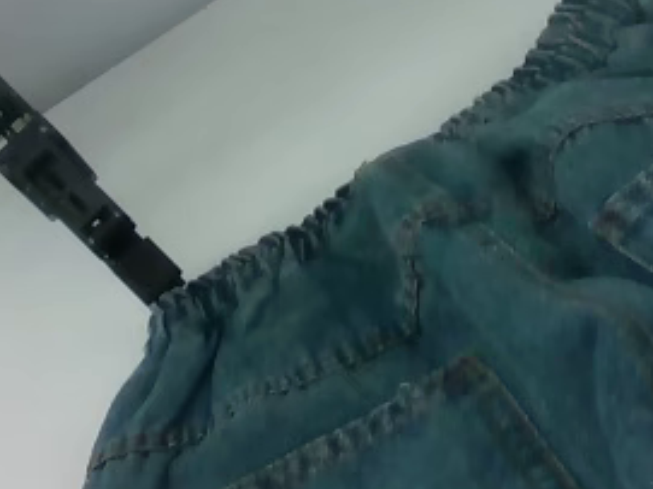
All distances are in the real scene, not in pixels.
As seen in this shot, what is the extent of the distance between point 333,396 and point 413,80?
20.9 cm

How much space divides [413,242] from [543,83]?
0.107m

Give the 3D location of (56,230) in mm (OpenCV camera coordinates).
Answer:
(-129, -7, 695)

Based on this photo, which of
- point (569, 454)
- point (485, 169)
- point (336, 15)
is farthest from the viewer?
point (336, 15)

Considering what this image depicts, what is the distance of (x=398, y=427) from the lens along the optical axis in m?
0.447

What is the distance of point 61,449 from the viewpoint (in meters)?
0.532

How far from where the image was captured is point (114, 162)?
0.726m

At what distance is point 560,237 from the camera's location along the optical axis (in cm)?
47.9

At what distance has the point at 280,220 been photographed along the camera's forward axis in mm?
594

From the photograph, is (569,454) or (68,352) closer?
(569,454)

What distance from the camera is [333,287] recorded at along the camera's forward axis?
519 millimetres

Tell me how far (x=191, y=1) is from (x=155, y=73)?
0.216 ft

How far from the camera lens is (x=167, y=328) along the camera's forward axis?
21.35 inches

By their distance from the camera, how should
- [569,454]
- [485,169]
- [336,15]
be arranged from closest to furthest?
[569,454], [485,169], [336,15]

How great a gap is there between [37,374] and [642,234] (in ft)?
0.845

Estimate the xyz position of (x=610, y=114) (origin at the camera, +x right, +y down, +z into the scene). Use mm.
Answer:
(100, -46, 518)

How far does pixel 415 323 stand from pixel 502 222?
0.153 feet

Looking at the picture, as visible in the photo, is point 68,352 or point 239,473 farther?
point 68,352

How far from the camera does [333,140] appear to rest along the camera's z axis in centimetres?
62.9

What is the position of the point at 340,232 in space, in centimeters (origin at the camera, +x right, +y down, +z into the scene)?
(0.5, -0.4, 53.7)

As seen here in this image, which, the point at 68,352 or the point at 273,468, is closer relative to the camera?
the point at 273,468

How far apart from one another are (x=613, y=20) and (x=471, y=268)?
0.153 m

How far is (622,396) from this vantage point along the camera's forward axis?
389 millimetres
